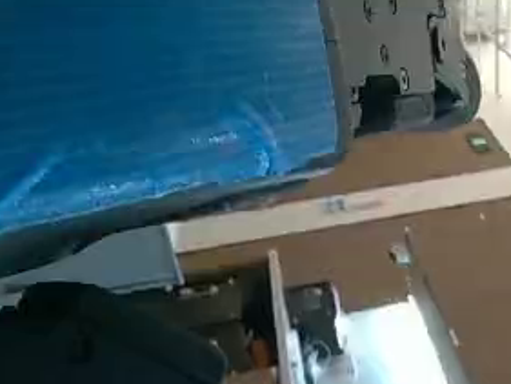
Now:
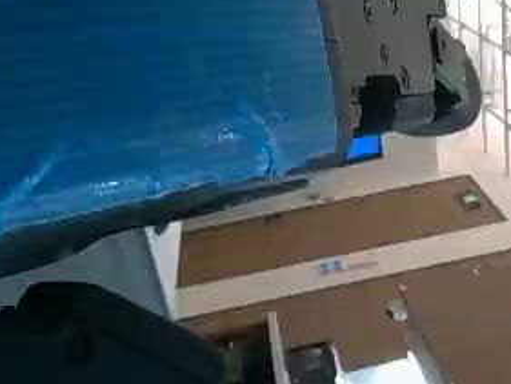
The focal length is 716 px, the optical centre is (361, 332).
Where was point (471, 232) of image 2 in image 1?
[478, 176]
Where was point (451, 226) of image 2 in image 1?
[458, 169]
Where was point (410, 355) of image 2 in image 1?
[410, 299]
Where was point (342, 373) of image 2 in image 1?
[342, 314]
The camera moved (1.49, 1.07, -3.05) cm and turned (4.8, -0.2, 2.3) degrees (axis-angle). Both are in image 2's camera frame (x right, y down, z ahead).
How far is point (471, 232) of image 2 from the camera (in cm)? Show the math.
Match in image 1: (478, 176)
Lens distortion: small
With the camera's turn undone = (478, 176) rotated by (-4.8, 0.2, -2.3) degrees = (474, 233)
Parallax in x = 474 - 471 = 3 px, too small to triangulate
Estimated depth: about 422.9 cm
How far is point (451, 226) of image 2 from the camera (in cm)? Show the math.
Match in image 1: (458, 169)
Lens distortion: small
With the camera's turn undone = (458, 169) rotated by (-4.8, 0.2, -2.3) degrees = (454, 227)
Parallax in x = 454 - 451 = 3 px, too small to triangulate
Estimated depth: about 431.5 cm
